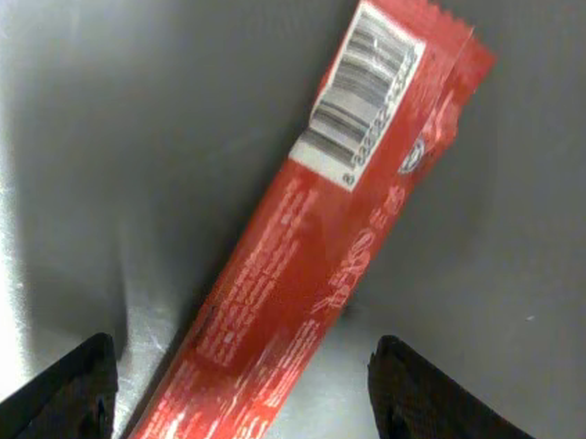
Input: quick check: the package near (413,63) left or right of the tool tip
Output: right
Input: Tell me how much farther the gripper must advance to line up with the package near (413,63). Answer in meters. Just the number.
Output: 0.021
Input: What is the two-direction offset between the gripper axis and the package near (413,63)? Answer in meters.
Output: 0.035 to the right and 0.058 up
